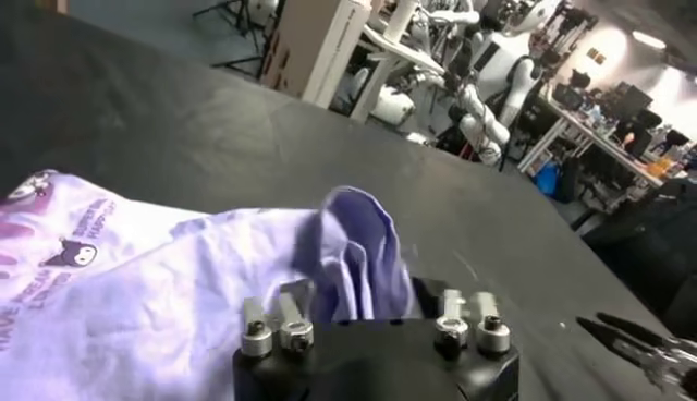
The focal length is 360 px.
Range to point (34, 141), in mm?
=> 286 mm.
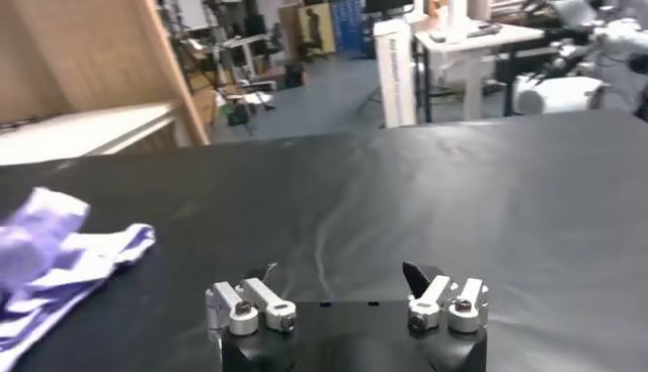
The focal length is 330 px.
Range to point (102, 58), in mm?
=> 1534 mm.
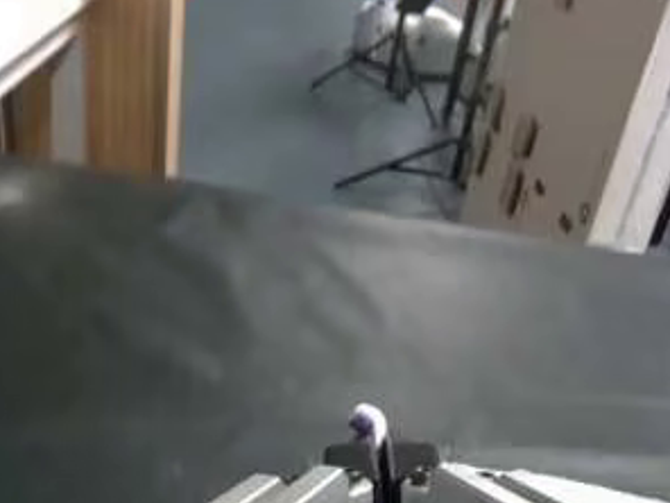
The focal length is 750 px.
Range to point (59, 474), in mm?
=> 256 mm.
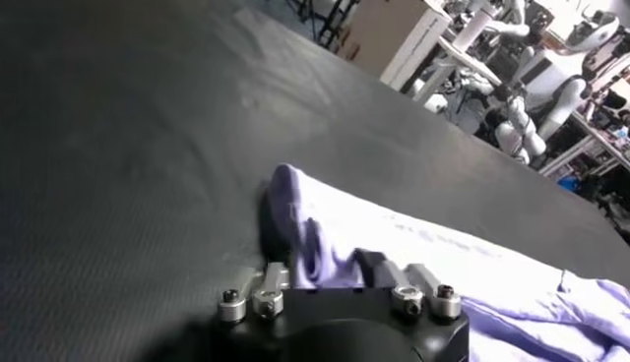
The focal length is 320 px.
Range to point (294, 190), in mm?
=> 255 mm.
